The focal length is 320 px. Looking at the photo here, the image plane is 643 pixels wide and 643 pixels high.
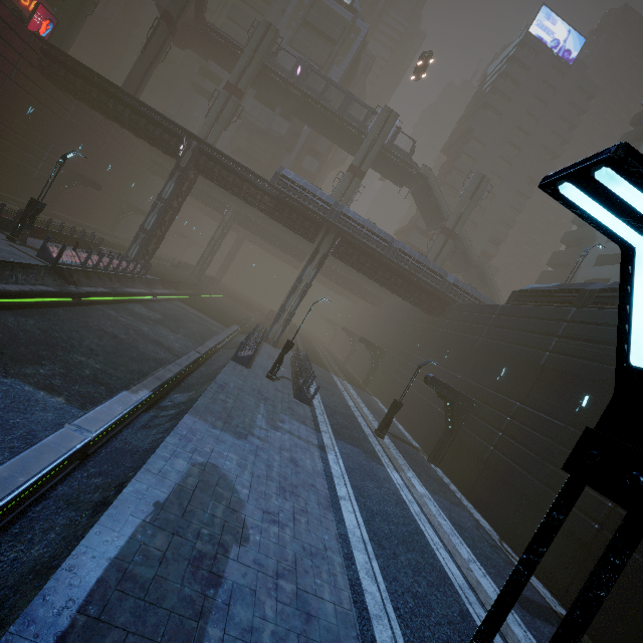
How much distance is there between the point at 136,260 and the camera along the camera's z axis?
2614 centimetres

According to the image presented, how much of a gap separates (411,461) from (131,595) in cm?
1660

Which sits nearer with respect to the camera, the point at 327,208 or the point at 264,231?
the point at 327,208

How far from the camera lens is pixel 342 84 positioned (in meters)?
53.8

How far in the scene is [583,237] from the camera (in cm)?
3962

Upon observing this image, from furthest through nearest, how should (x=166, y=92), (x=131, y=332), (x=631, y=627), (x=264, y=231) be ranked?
(x=166, y=92), (x=264, y=231), (x=131, y=332), (x=631, y=627)

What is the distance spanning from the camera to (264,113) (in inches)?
1847

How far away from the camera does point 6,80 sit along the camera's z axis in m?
23.9

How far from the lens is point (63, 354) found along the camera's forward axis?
11.4 metres

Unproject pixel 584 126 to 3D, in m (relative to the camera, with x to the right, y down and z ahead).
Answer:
(64.00, -47.60, 78.31)

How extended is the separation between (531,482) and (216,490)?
1435cm

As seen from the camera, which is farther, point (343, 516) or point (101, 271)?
point (101, 271)

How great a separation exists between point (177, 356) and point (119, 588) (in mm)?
13845

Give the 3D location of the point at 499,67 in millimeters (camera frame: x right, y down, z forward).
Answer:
(32033, -45568, 57750)

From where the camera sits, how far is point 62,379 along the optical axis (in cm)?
1002

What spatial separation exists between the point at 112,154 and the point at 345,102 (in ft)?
93.4

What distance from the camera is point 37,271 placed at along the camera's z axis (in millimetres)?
15336

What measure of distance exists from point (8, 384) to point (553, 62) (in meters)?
81.5

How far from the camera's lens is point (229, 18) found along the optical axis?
2047 inches

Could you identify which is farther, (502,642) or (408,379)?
(408,379)

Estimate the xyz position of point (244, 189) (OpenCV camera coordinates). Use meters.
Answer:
(-6.50, -11.17, 27.19)

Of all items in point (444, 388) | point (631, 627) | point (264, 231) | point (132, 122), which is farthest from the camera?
point (264, 231)

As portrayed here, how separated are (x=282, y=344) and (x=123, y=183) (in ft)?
103
